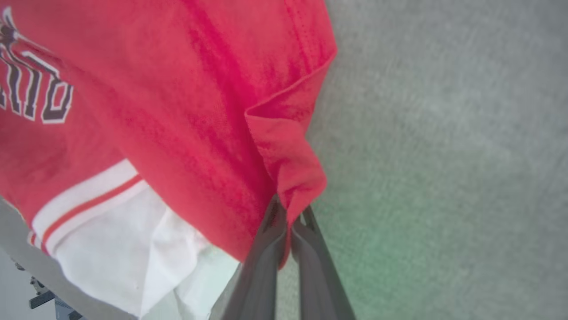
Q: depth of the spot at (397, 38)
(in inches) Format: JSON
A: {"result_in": 4.0}
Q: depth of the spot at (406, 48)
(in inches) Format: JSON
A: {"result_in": 4.0}
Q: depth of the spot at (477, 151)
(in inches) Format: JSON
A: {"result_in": 3.9}
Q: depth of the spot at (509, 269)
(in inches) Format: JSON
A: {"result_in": 3.9}
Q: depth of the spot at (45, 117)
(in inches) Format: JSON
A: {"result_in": 5.1}
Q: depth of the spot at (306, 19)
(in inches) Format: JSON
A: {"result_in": 3.8}
